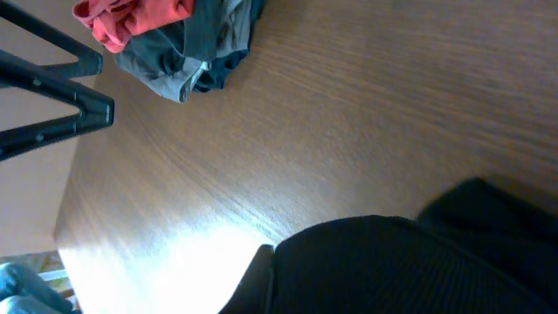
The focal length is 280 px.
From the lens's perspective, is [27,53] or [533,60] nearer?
[533,60]

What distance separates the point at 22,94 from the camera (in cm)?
56.0

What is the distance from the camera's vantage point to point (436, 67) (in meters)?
0.216

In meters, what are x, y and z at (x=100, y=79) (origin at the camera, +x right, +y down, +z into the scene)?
(-0.397, -0.172, 0.633)

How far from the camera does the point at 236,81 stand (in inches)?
13.89

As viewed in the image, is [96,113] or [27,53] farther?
[27,53]

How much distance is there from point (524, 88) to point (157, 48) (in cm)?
33.3

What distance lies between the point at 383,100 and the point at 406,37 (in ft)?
0.180

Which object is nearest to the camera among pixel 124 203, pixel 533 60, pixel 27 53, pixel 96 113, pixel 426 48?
pixel 96 113

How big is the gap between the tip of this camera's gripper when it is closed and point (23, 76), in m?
0.122

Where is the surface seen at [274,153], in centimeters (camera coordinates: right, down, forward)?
(-0.2, -0.3, 30.4)

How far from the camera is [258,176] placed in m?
0.313

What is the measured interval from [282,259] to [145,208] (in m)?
0.431

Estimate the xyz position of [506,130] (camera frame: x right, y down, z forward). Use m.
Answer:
(0.153, -0.017, 0.186)

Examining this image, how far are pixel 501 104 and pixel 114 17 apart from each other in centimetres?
36.2

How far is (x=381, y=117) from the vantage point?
0.238m

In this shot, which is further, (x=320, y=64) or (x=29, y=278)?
(x=29, y=278)

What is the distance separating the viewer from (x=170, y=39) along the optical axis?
0.297m

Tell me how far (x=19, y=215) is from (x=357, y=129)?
79.7 cm

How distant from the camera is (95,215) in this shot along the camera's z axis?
1.859 feet

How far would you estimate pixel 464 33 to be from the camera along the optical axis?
0.680 feet

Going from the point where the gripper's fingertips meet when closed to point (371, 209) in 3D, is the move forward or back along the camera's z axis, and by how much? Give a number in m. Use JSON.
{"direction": "forward", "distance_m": 0.139}

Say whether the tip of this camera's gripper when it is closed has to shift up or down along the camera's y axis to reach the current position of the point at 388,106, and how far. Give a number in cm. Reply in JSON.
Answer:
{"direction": "up", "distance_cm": 7.6}

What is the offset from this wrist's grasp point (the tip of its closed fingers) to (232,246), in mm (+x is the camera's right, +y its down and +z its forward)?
(-51, 69, 230)

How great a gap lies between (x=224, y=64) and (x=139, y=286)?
1.186 feet

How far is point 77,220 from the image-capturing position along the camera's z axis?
0.623 meters

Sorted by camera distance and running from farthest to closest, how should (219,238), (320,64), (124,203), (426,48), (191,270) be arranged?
(124,203) → (191,270) → (219,238) → (320,64) → (426,48)
